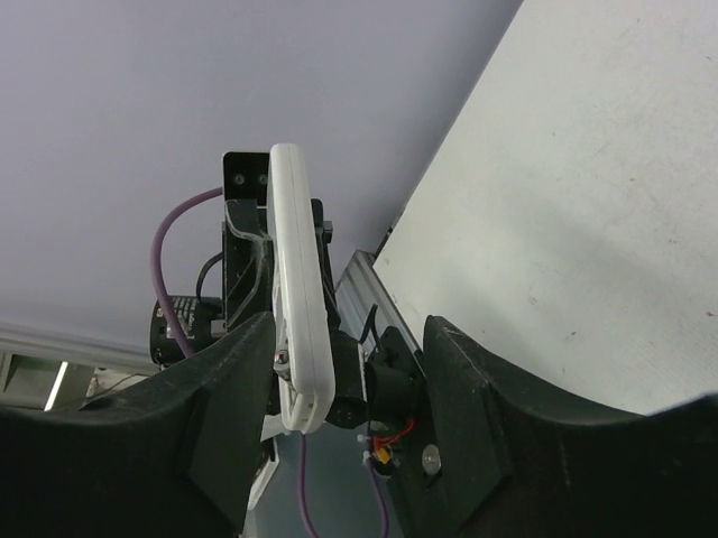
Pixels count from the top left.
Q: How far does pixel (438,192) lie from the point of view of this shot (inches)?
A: Close to 23.5 in.
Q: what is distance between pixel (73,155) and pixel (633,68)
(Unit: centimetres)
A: Approximately 62.9 cm.
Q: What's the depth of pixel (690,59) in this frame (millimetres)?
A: I'd estimate 343 mm.
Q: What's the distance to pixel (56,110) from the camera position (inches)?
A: About 20.8 in from the camera.
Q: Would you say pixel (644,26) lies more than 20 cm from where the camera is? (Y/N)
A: Y
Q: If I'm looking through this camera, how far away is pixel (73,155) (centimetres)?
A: Somewhere near 55.7 cm.
